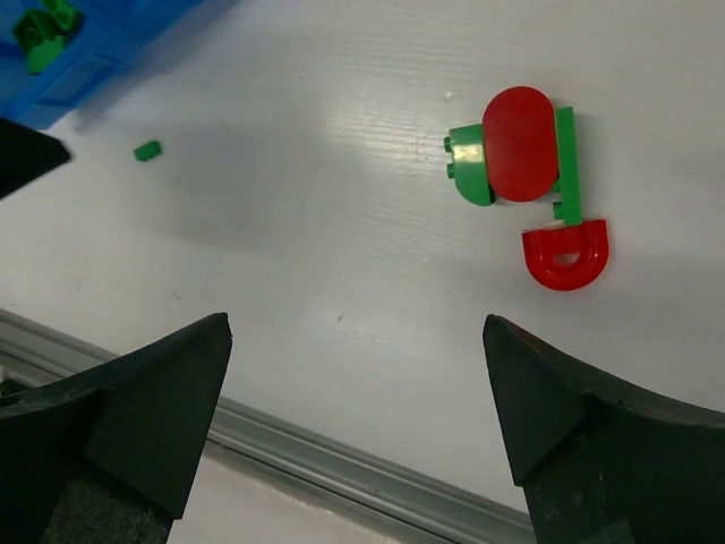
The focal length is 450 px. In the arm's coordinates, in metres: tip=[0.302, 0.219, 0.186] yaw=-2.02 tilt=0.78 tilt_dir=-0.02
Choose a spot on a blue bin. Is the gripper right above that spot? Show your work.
Blue bin: pixel (119, 27)
Where the gripper would land: (460, 255)
Gap right in the image ≈ -0.228 m
Gap up in the image ≈ 0.154 m
Image right, in the arm's axes = (cos(yaw), sin(yaw)) = (cos(-2.02), sin(-2.02)) = (-0.434, -0.901)
Image up, in the arm's axes = (-sin(yaw), cos(yaw)) = (0.901, -0.434)
Move = gap right × image right + gap up × image up = -0.228 × (-0.434, -0.901) + 0.154 × (0.901, -0.434) = (0.238, 0.139) m
New position = tip + move = (0.302, 0.219) + (0.238, 0.139) = (0.540, 0.358) m
Distance to move = √(0.238² + 0.139²) = 0.276 m
Lined up (within 0.02 m)? 0.276 ≥ 0.02, so no
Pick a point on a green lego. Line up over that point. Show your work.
Green lego: pixel (465, 141)
Where the gripper would land: (460, 255)
Gap right in the image ≈ 0.006 m
Gap up in the image ≈ 0.072 m
Image right, in the arm's axes = (cos(yaw), sin(yaw)) = (cos(-2.02), sin(-2.02)) = (-0.434, -0.901)
Image up, in the arm's axes = (-sin(yaw), cos(yaw)) = (0.901, -0.434)
Move = gap right × image right + gap up × image up = 0.006 × (-0.434, -0.901) + 0.072 × (0.901, -0.434) = (0.062, -0.037) m
New position = tip + move = (0.302, 0.219) + (0.062, -0.037) = (0.364, 0.182) m
Distance to move = √(0.062² + (-0.037)²) = 0.072 m
Lined up already (within 0.02 m)? 0.072 ≥ 0.02, so no
